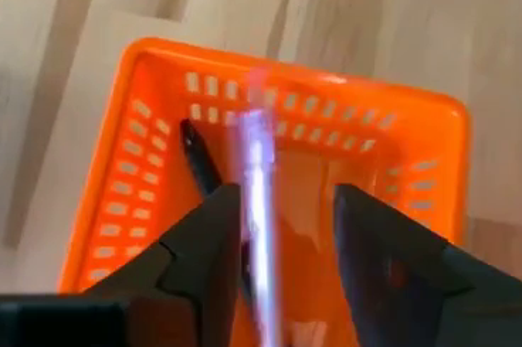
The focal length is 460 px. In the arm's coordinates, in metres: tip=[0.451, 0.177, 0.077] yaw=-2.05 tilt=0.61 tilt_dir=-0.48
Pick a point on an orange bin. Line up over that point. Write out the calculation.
Orange bin: pixel (151, 123)
Where the gripper would land: (278, 226)
Error right in the picture ≈ -0.047 m
Error up in the picture ≈ 0.034 m
Picture right, in the arm's axes = (cos(yaw), sin(yaw)) = (cos(-2.05), sin(-2.05)) = (-0.461, -0.887)
Picture up, in the arm's axes = (-sin(yaw), cos(yaw)) = (0.887, -0.461)
Move = error right · picture right + error up · picture up = -0.047 · (-0.461, -0.887) + 0.034 · (0.887, -0.461) = (0.052, 0.026) m
New position = tip + move = (0.451, 0.177) + (0.052, 0.026) = (0.503, 0.203) m
Distance to move = √(0.052² + 0.026²) = 0.058 m
Lined up before moving (within 0.02 m)? 0.058 ≥ 0.02, so no
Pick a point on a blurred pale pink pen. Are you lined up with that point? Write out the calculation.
Blurred pale pink pen: pixel (257, 187)
Where the gripper would land: (278, 226)
Error right in the picture ≈ -0.008 m
Error up in the picture ≈ 0.013 m
Picture right, in the arm's axes = (cos(yaw), sin(yaw)) = (cos(-2.05), sin(-2.05)) = (-0.461, -0.887)
Picture up, in the arm's axes = (-sin(yaw), cos(yaw)) = (0.887, -0.461)
Move = error right · picture right + error up · picture up = -0.008 · (-0.461, -0.887) + 0.013 · (0.887, -0.461) = (0.015, 0.001) m
New position = tip + move = (0.451, 0.177) + (0.015, 0.001) = (0.466, 0.178) m
Distance to move = √(0.015² + 0.001²) = 0.015 m
Lined up (within 0.02 m)? 0.015 < 0.02, so yes
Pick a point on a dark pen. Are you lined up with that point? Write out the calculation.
Dark pen: pixel (197, 156)
Where the gripper would land: (278, 226)
Error right in the picture ≈ -0.032 m
Error up in the picture ≈ 0.026 m
Picture right, in the arm's axes = (cos(yaw), sin(yaw)) = (cos(-2.05), sin(-2.05)) = (-0.461, -0.887)
Picture up, in the arm's axes = (-sin(yaw), cos(yaw)) = (0.887, -0.461)
Move = error right · picture right + error up · picture up = -0.032 · (-0.461, -0.887) + 0.026 · (0.887, -0.461) = (0.038, 0.016) m
New position = tip + move = (0.451, 0.177) + (0.038, 0.016) = (0.489, 0.193) m
Distance to move = √(0.038² + 0.016²) = 0.041 m
Lined up (within 0.02 m)? 0.041 ≥ 0.02, so no
